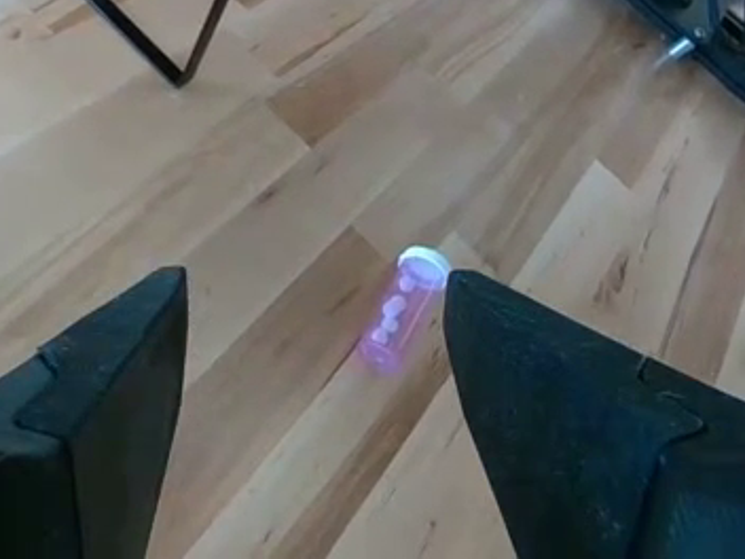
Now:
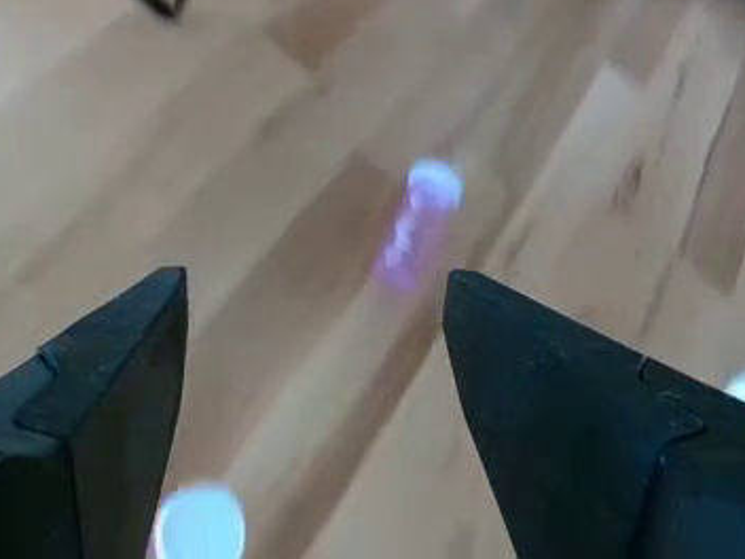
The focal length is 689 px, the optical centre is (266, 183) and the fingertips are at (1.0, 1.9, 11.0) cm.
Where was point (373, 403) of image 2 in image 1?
[352, 479]
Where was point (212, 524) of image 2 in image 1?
out of view
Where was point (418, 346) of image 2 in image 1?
[400, 426]
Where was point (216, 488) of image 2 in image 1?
out of view
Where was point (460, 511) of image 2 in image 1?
out of view
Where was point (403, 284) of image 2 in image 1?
[387, 364]
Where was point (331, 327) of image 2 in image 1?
[312, 402]
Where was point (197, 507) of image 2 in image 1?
out of view
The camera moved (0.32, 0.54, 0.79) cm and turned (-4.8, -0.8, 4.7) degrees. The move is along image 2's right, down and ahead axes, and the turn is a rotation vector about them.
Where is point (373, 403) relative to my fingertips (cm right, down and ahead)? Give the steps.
In image 1: (352, 479)
Lens distortion: small
Without the rotation = (352, 479) rotated by (4.8, 0.8, -4.7) degrees = (380, 405)
Parallax in x = 380 − 373 = 7 px, too small to triangulate
Depth ≈ 29.7 cm
Right of the camera = (x − centre x) × depth ÷ focal length = (373 − 266) × 29.7 ÷ 689 = 4.6 cm
Down from the camera = (y − centre y) × depth ÷ focal length = (403 − 183) × 29.7 ÷ 689 = 9.5 cm
From the fingertips = (right, down, depth) − fingertips = (4.6, 9.5, 29.7) − (1.0, 1.9, 11.0) = (3.6, 7.6, 18.7) cm
Between the fingers? no
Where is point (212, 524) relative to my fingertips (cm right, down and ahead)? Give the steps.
In image 1: out of view, so can't triangulate
Depth ≈ 20.0 cm
Right of the camera = (x − centre x) × depth ÷ focal length = (212 − 266) × 20.0 ÷ 689 = -1.6 cm
Down from the camera = (y − centre y) × depth ÷ focal length = (524 − 183) × 20.0 ÷ 689 = 9.9 cm
From the fingertips = (right, down, depth) − fingertips = (-1.6, 9.9, 20.0) − (1.0, 1.9, 11.0) = (-2.6, 8.0, 9.0) cm
Between the fingers? no
